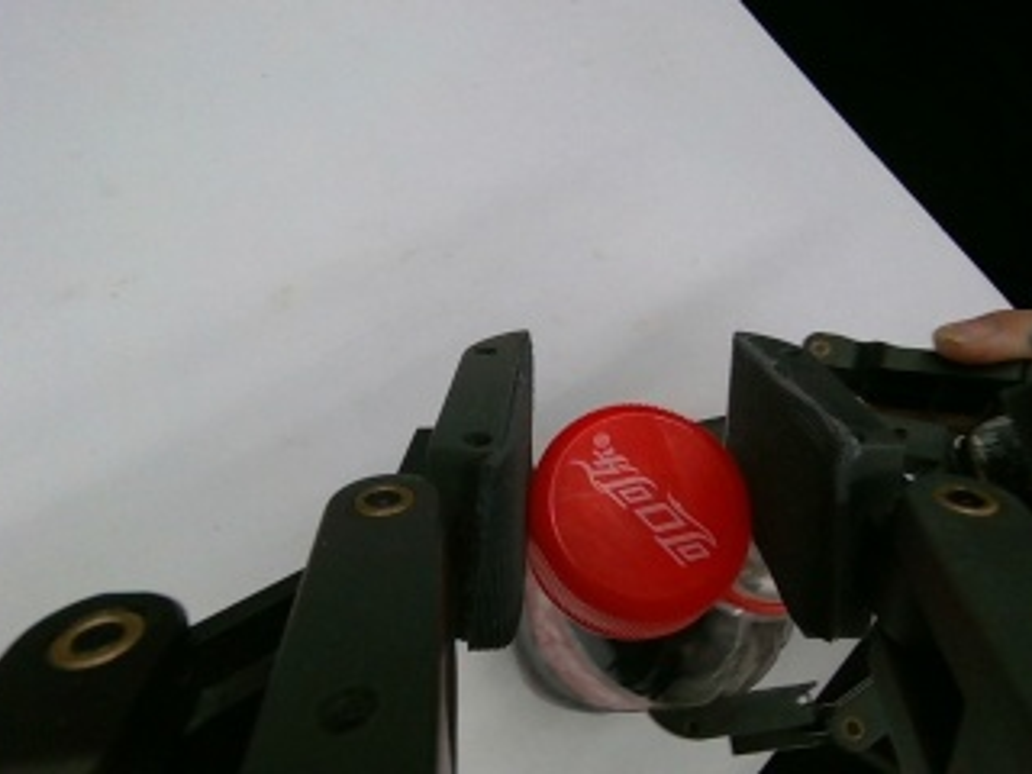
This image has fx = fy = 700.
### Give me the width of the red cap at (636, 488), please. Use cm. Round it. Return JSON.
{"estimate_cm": 3}

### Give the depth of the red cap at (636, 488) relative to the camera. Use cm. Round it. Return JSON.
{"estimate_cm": 9}

